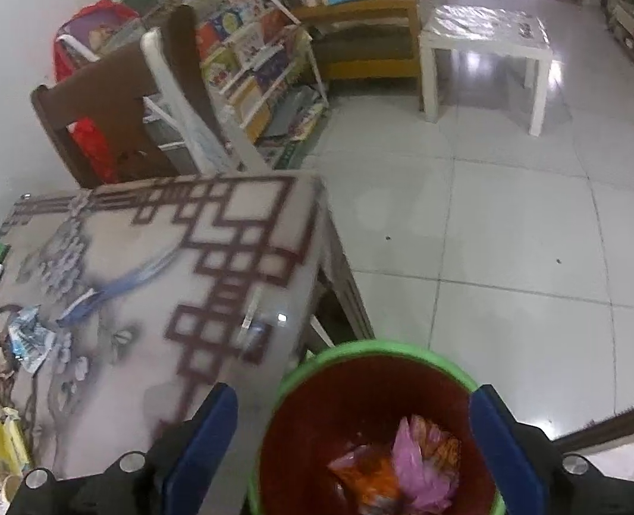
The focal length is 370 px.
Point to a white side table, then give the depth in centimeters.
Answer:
(483,38), 115.4 centimeters

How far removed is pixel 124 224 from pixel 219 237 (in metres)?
0.181

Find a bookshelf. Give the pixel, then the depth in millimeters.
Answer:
(245, 50), 1217 millimeters

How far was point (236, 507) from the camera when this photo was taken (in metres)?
0.237

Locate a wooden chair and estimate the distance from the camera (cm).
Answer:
(115, 104), 45.8 cm

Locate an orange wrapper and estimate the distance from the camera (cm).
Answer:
(370, 481), 41.9 cm

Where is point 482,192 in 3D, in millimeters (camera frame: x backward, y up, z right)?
(-1255, 255, 609)

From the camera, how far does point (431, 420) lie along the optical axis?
0.387 metres

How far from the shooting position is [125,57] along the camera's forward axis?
385 mm

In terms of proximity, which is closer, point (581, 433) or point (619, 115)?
point (581, 433)

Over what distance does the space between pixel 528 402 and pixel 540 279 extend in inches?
15.74

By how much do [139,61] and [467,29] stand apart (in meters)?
1.397

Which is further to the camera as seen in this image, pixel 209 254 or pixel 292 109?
pixel 292 109

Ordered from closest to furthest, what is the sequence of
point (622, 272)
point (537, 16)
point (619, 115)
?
point (622, 272)
point (619, 115)
point (537, 16)

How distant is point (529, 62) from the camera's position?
1581mm

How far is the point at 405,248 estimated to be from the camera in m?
1.197

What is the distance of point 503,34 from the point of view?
1.164 metres

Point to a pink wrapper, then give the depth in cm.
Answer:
[427, 467], 35.4 cm

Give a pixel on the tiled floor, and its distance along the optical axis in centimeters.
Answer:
[501, 253], 108.9 centimeters

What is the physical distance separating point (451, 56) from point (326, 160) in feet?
3.964

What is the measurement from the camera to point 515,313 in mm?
961

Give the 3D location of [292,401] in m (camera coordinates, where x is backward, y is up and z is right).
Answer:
(-0.330, -0.136, -0.025)

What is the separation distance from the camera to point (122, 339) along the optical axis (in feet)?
1.097
